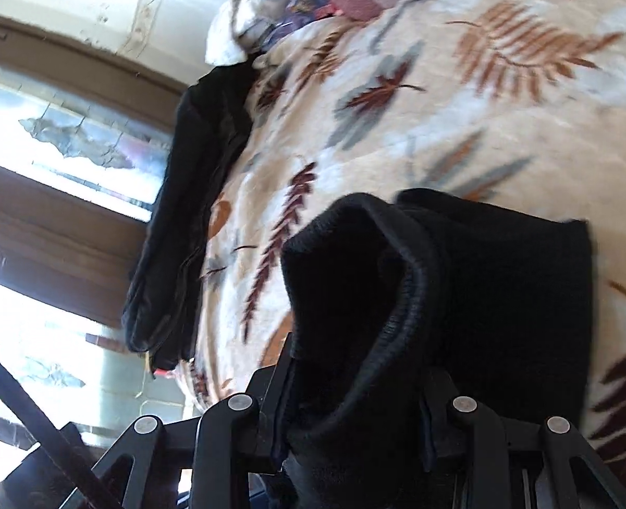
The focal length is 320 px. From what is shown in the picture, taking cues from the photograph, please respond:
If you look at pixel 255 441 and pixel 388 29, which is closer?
pixel 255 441

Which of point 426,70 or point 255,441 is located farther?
point 426,70

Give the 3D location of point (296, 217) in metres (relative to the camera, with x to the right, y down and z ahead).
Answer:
(-0.018, -0.041, 0.353)

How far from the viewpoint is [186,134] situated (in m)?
0.595

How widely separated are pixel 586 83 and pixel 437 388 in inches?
7.86

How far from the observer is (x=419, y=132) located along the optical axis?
0.784ft

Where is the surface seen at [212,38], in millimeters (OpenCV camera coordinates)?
(-268, -540, 654)

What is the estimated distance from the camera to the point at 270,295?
340mm

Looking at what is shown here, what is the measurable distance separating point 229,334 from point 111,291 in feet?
2.852

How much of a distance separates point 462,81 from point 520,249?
168mm

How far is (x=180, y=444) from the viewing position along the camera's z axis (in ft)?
0.210

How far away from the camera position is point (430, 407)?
0.073m

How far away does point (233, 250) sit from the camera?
1.466 feet

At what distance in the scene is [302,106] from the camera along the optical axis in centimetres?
45.0

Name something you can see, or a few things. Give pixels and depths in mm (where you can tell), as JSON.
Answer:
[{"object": "blanket", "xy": [562, 81], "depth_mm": 138}, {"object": "pants", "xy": [510, 294]}]

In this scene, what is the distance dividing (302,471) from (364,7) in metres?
0.614

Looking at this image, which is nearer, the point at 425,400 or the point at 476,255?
the point at 425,400

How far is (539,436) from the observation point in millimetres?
55
